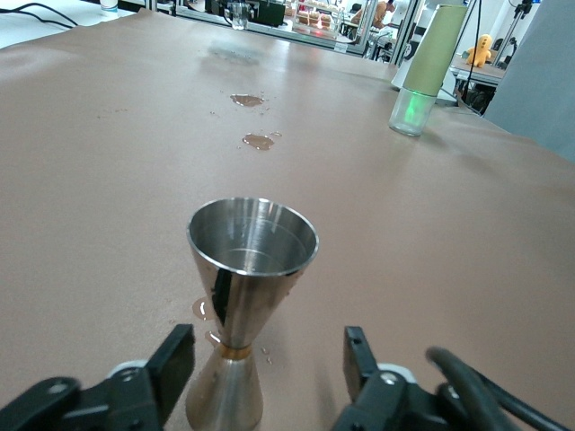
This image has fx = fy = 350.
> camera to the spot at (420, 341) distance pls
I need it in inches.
roughly 10.0 in
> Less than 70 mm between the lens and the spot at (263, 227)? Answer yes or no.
no
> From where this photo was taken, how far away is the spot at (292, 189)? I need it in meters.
roughly 0.414 m
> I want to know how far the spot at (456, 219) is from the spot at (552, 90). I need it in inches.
roughly 61.7 in
